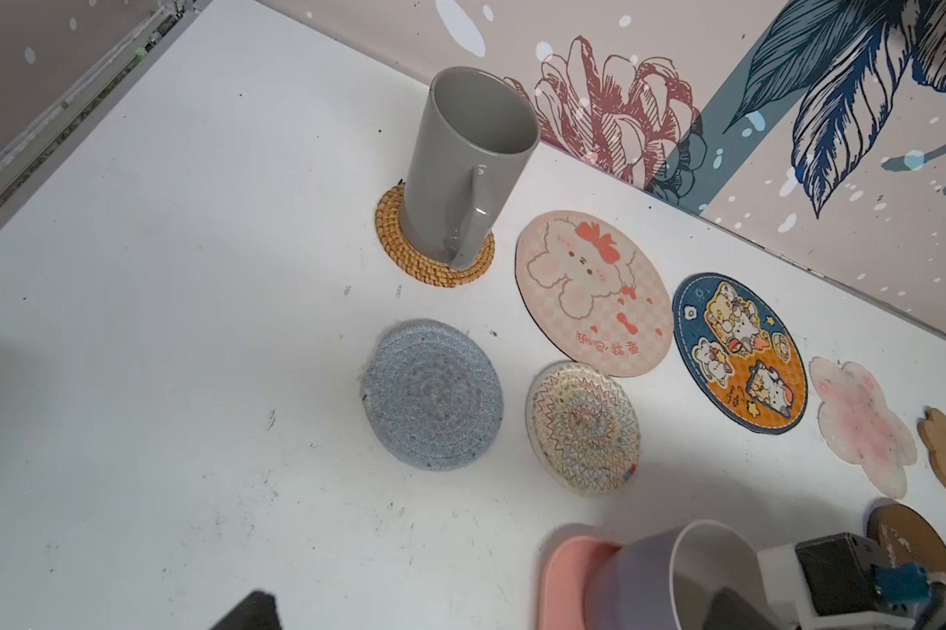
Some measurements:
A vertical line sweeps across the photo from right to left. Which does it reach last, the light blue cup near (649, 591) or the grey mug?
A) the grey mug B) the light blue cup
A
In the camera's image, would moving the light blue cup straight to the right head it toward the grey mug?
A) no B) yes
A
